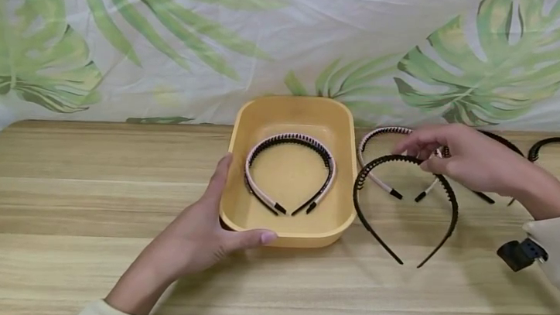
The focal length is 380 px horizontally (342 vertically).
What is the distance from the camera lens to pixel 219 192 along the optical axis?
16.97 inches

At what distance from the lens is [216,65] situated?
0.493 m

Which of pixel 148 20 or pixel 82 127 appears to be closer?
pixel 148 20

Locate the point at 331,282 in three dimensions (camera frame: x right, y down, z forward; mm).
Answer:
(59, 159, 440)

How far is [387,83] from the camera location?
0.532m

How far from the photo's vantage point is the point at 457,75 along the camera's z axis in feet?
1.611

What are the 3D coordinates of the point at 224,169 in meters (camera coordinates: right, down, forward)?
(-0.065, 0.015, 0.450)

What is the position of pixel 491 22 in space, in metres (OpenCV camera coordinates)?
(0.258, -0.183, 0.432)

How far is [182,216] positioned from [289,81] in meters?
0.246

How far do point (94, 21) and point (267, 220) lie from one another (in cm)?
33.1

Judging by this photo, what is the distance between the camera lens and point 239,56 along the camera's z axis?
1.563 ft

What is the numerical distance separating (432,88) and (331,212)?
24.4 centimetres

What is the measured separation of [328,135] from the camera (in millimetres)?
569

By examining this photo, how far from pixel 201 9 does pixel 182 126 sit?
0.236 meters

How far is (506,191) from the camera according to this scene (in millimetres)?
344

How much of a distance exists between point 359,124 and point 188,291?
13.81 inches

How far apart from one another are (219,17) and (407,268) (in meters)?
0.395

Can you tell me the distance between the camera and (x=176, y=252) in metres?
0.365

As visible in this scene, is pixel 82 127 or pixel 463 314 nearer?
pixel 463 314

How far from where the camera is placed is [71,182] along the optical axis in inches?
21.61
